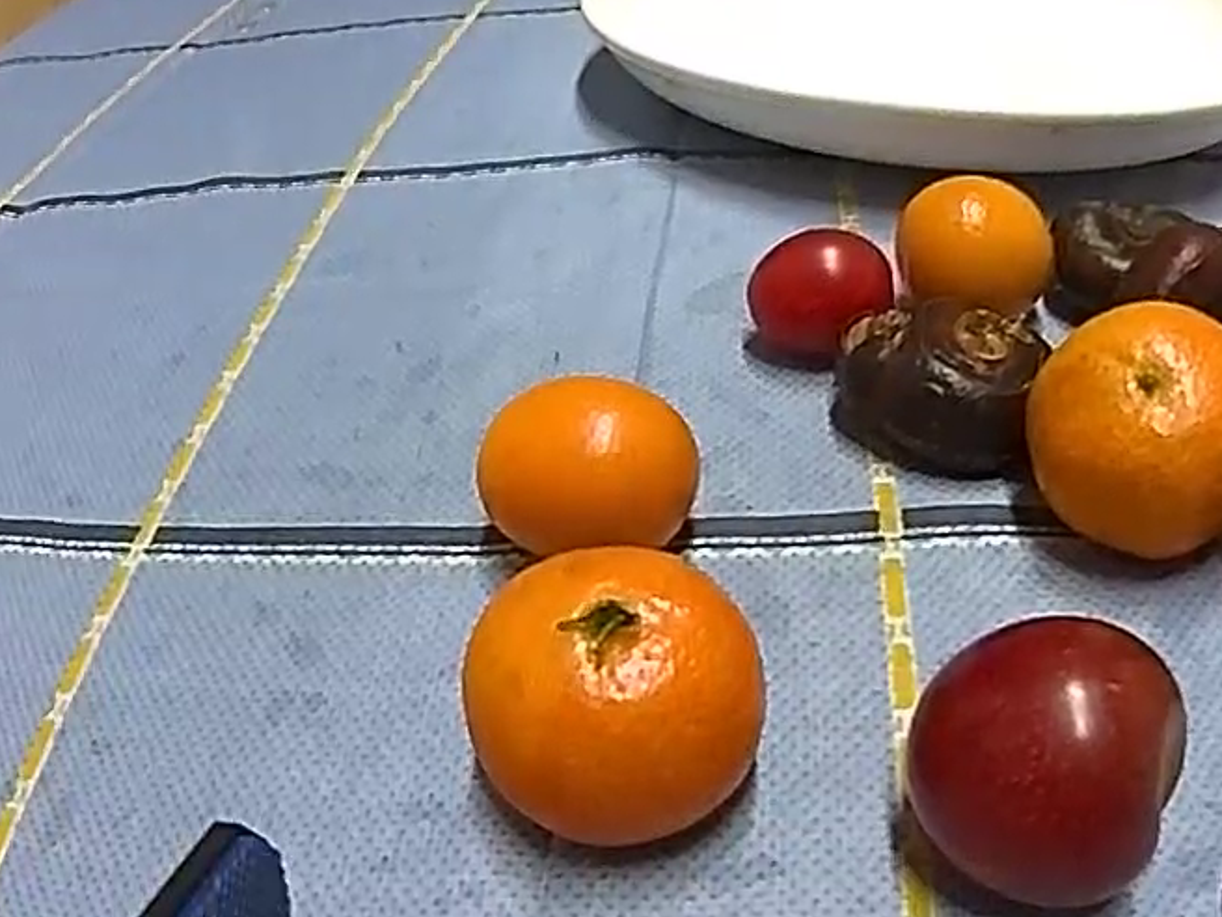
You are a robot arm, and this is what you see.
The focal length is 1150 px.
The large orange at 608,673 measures 4.2 cm across.
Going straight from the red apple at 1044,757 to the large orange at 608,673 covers 5.9 cm.
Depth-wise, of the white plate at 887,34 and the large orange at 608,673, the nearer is the large orange.
